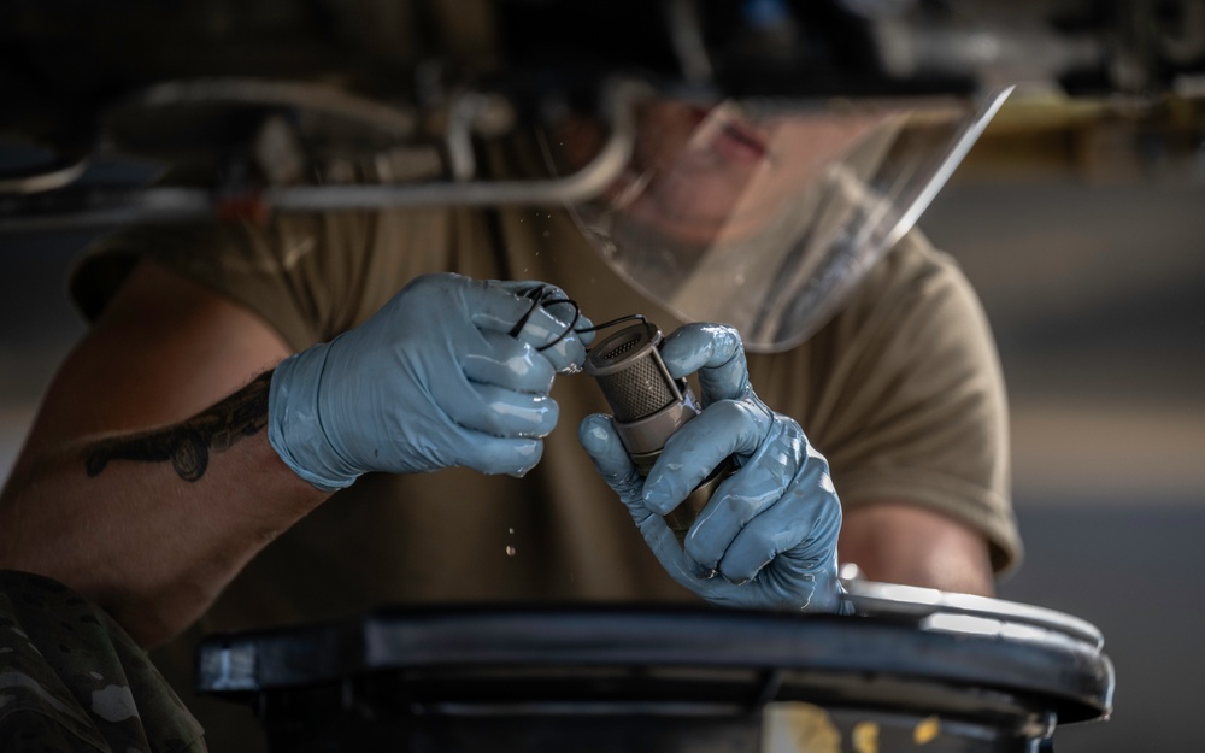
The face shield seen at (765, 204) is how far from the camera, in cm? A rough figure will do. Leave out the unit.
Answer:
108
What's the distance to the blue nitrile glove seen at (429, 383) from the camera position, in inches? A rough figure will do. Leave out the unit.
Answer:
32
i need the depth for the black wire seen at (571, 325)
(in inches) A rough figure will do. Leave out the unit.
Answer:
32
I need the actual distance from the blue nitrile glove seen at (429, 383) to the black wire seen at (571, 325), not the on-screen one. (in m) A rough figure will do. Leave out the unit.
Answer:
0.07
